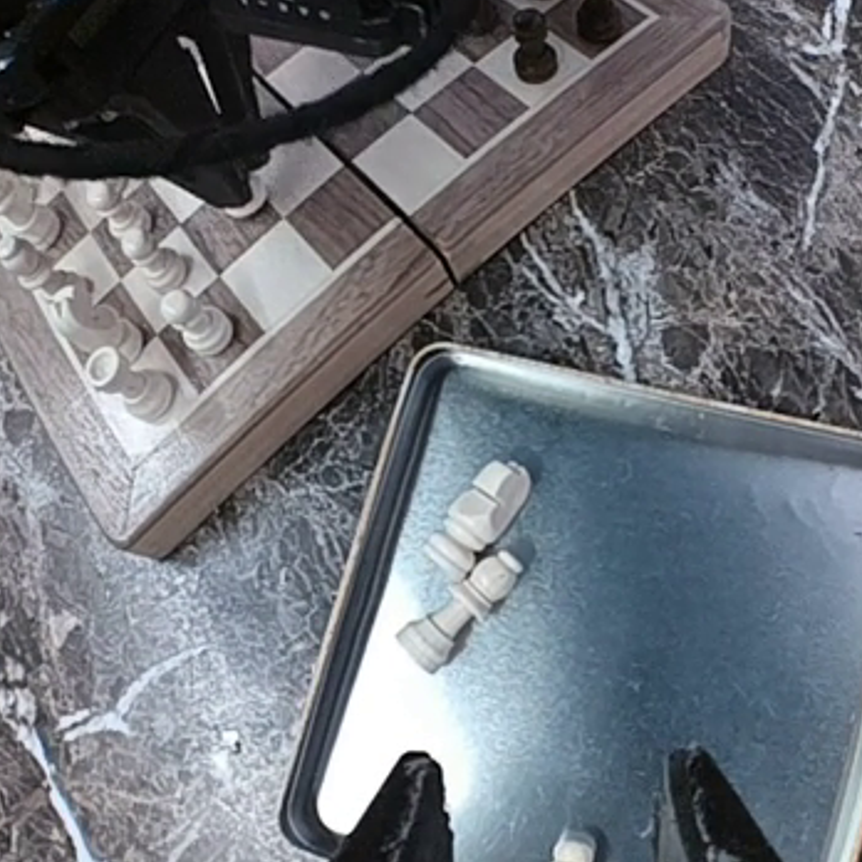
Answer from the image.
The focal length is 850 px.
Along the gripper's forward direction, how far do the fingertips have left to the board at <320, 281>, in centimeters? Number only.
19.1

How far should you strafe to line up with the metal tray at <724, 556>, in centimeters? Number only. Positive means right.
+5.2

After going 20 centimetres forward, am I still short of the metal tray? True or false?
False

The board at <320, 281> right of the gripper? True or false?
False

